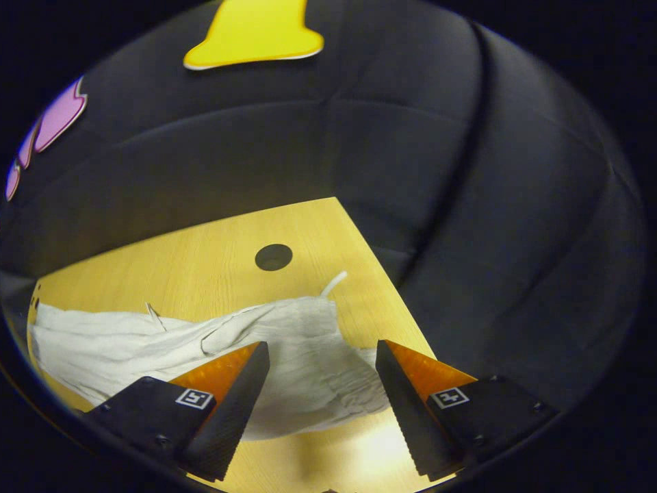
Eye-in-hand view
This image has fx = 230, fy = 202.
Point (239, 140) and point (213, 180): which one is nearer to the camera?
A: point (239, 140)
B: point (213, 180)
A
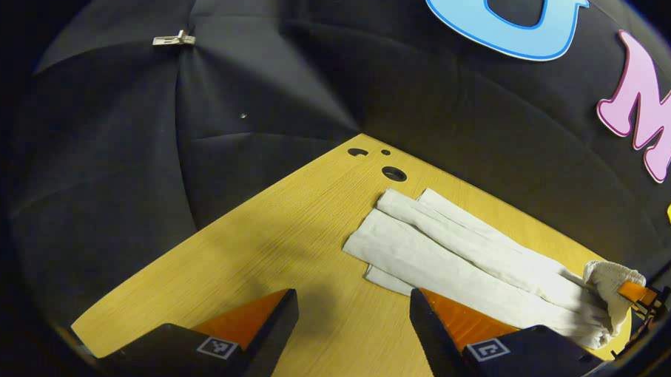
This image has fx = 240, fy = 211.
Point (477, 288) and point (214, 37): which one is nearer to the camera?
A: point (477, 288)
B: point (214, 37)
A
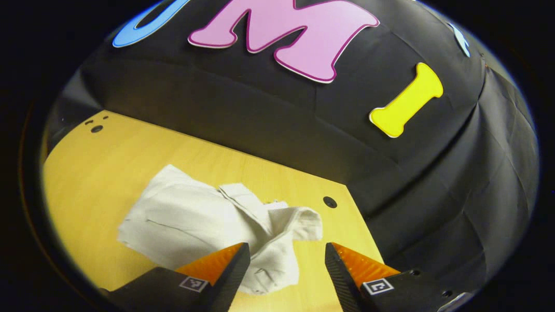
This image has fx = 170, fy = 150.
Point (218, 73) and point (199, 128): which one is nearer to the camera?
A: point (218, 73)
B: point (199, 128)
A
